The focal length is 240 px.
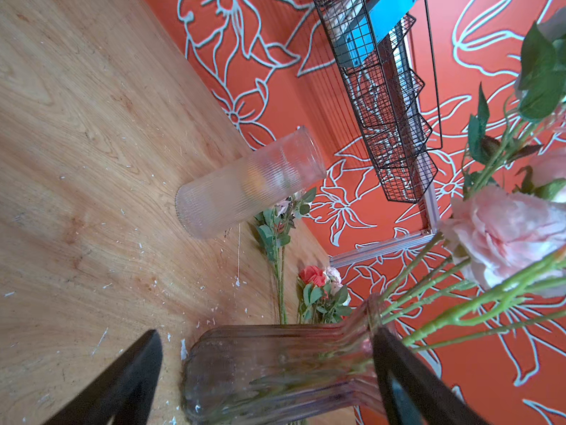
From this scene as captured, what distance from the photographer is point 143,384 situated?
81 mm

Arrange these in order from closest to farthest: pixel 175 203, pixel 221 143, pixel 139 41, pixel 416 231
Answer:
1. pixel 175 203
2. pixel 139 41
3. pixel 221 143
4. pixel 416 231

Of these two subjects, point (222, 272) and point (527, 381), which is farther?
point (527, 381)

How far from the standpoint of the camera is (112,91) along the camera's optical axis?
0.291 m

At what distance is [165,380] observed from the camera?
0.243 meters

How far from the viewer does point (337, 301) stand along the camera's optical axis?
25.65 inches

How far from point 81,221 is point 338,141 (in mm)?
605

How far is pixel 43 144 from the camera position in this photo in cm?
20.4

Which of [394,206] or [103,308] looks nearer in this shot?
[103,308]

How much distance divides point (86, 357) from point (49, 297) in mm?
54

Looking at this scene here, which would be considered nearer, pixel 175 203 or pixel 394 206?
pixel 175 203

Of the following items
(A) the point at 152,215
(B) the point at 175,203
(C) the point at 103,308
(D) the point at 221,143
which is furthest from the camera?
(D) the point at 221,143

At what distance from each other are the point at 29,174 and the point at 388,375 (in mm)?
284

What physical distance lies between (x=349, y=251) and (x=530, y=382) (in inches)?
21.64

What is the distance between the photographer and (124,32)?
0.343 meters

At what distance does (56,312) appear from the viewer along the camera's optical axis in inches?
7.07

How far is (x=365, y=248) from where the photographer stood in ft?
3.263

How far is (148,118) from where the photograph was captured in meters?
0.334

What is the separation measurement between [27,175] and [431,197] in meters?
0.898

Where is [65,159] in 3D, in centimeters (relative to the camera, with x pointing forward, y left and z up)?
(21.8, 21.2, 4.9)

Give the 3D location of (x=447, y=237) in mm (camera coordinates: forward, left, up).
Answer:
(206, -132, -19)

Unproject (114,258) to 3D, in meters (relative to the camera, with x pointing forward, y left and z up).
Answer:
(0.232, 0.170, -0.043)

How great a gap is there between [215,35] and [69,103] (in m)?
0.358
